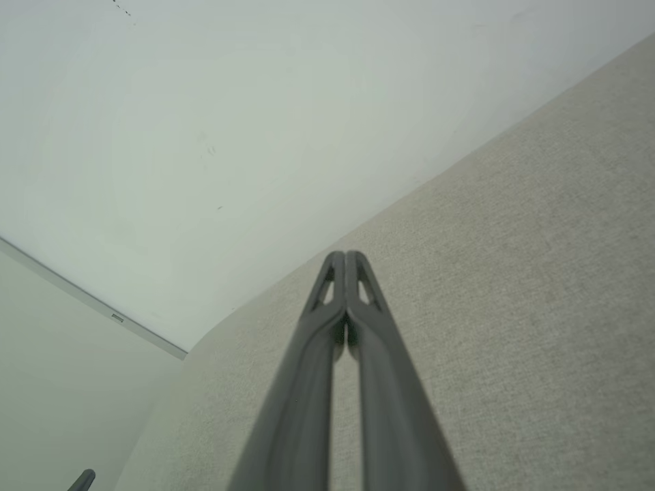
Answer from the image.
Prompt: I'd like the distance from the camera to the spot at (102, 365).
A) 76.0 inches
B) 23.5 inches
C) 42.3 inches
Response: C)

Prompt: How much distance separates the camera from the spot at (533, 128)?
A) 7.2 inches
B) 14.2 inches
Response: B)

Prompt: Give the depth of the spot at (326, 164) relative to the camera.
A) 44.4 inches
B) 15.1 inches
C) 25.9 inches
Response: C)

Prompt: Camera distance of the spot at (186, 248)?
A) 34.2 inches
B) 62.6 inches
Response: A)

